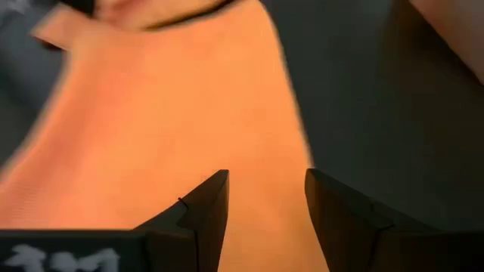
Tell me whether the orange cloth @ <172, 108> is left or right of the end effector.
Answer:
left
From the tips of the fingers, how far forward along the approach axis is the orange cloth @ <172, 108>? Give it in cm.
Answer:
roughly 10.0 cm
